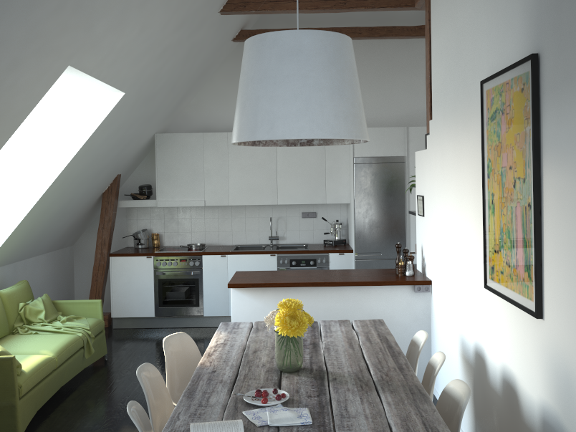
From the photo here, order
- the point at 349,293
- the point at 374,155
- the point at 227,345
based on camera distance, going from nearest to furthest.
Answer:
the point at 227,345
the point at 349,293
the point at 374,155

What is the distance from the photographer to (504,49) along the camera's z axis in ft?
10.7

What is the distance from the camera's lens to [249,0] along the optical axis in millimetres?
6410

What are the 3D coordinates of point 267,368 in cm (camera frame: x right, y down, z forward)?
(-11, 80, 335)

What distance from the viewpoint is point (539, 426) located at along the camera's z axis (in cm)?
294

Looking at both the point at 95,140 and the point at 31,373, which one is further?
the point at 95,140

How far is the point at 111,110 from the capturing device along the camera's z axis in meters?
5.81

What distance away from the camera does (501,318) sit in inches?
135

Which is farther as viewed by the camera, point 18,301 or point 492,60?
point 18,301

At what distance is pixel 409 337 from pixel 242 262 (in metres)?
2.80

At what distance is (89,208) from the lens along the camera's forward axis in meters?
7.71

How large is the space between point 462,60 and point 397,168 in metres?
3.41

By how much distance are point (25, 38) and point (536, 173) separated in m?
2.86

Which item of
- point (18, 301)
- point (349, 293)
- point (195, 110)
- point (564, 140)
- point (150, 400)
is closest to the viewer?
point (564, 140)

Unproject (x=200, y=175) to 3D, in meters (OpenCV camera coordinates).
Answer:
(-1.08, -0.51, 7.84)

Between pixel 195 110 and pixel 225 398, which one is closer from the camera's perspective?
pixel 225 398

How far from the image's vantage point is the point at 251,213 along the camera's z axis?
327 inches

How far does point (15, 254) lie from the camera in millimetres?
6469

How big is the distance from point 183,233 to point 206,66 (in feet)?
7.19

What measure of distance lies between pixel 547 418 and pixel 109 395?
3.67 m

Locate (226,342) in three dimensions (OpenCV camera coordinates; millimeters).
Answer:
(-372, 770, 3891)

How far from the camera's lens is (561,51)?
2.57 m

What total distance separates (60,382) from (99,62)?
2.61m
